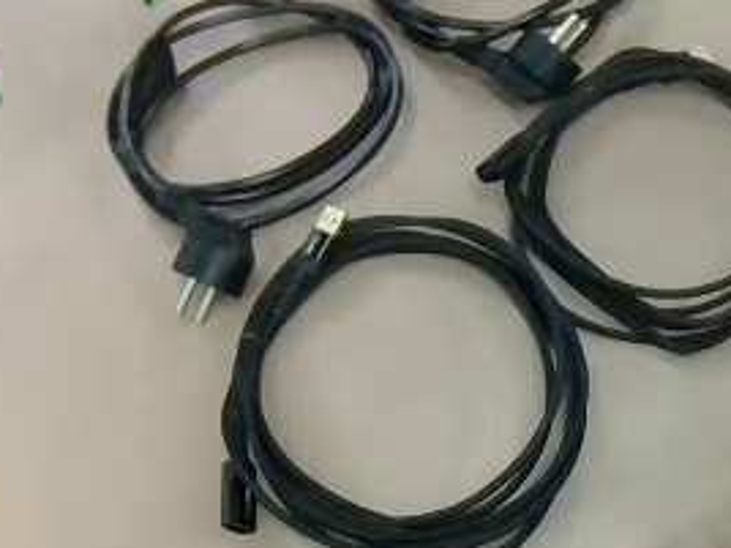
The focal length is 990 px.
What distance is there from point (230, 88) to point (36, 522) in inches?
10.52

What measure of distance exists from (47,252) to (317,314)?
0.546ft

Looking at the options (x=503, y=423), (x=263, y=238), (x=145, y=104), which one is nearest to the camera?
(x=503, y=423)

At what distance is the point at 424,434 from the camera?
0.434m

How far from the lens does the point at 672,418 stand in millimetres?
418

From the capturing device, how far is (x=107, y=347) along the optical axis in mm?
491

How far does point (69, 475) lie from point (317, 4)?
0.980ft

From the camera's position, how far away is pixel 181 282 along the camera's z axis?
19.84 inches

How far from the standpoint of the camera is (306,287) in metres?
0.475

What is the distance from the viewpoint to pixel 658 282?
45.6cm

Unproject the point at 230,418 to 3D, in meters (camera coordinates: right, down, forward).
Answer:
(-0.062, 0.064, 0.442)

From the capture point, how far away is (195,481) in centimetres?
44.3

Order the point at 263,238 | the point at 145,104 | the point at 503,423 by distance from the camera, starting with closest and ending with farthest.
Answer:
1. the point at 503,423
2. the point at 263,238
3. the point at 145,104

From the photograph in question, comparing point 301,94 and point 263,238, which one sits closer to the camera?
point 263,238

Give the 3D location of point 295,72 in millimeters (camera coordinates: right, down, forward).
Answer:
(-42, -118, 570)

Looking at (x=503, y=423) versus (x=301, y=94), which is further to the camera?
(x=301, y=94)

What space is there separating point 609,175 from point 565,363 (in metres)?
0.120

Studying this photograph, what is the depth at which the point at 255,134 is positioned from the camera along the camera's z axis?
0.548m

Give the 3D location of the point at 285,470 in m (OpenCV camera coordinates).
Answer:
(-0.036, 0.085, 0.426)

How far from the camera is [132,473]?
0.451 meters

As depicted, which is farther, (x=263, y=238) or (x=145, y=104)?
(x=145, y=104)

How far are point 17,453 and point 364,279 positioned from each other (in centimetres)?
19.3

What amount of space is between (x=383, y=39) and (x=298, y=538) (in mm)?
281
